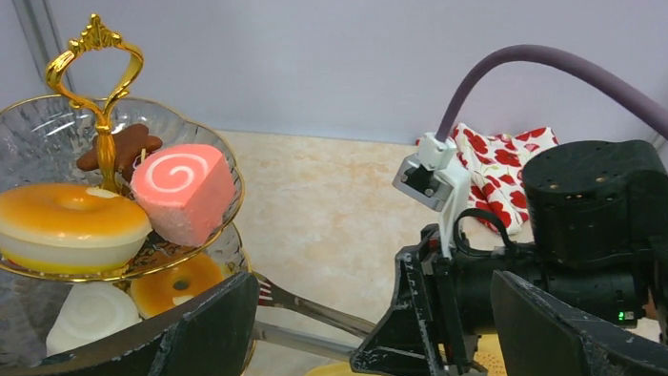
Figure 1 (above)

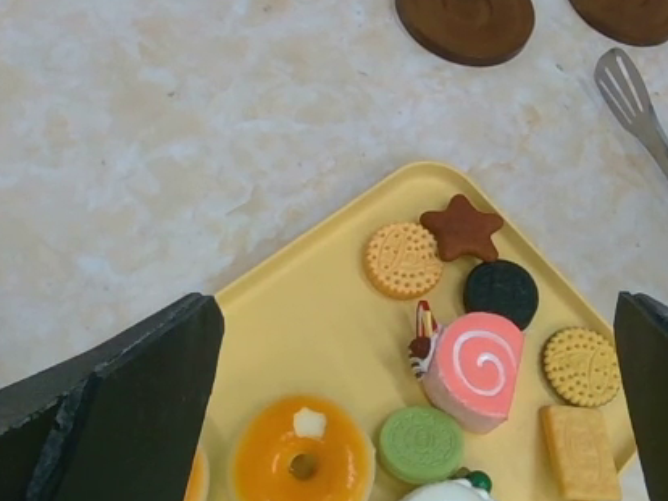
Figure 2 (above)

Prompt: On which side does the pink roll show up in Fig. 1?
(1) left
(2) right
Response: (1)

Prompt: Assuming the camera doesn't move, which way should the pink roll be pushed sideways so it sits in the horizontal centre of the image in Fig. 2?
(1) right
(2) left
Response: (2)

